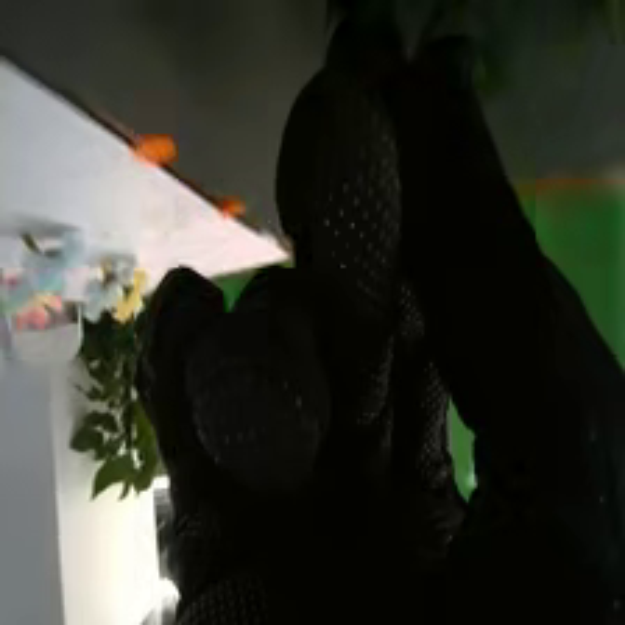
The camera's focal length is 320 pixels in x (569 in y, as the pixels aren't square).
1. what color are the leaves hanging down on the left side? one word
Green
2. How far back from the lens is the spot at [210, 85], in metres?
0.12
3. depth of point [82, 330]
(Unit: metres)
2.35
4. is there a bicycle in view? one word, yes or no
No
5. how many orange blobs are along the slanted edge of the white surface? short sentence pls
There are two orange blobs along the edge.
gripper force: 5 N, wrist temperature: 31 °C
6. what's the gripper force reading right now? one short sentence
The gripper force is 5 N.
